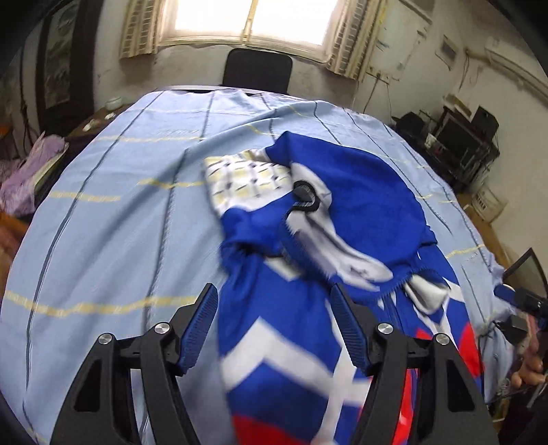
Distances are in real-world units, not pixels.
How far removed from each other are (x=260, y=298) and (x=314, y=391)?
9.1 cm

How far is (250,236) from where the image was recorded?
0.182m

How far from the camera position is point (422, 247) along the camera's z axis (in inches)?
10.67

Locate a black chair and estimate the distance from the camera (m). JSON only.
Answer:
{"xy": [257, 72], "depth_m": 1.048}

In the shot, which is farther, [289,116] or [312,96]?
[312,96]

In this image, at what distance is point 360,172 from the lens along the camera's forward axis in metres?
0.270

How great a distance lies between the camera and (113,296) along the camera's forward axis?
0.448ft

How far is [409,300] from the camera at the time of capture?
20.3 centimetres

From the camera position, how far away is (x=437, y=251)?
262 millimetres

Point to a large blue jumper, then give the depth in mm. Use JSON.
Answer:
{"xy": [359, 192], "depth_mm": 248}

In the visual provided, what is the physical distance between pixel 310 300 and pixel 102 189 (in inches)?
11.08

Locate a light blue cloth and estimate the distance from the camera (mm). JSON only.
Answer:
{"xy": [120, 223], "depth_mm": 183}

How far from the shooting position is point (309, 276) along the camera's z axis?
0.199 meters

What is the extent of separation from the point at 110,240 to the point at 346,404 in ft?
0.868

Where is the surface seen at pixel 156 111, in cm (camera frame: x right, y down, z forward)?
(-27.6, -28.1, 37.1)

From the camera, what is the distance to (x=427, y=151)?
1046 mm

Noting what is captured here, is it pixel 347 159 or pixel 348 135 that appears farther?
pixel 348 135

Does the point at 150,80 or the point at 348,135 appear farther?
the point at 150,80

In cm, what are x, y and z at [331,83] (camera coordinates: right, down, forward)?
(39.1, -104.5, 116.2)

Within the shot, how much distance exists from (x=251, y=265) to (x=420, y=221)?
0.809ft
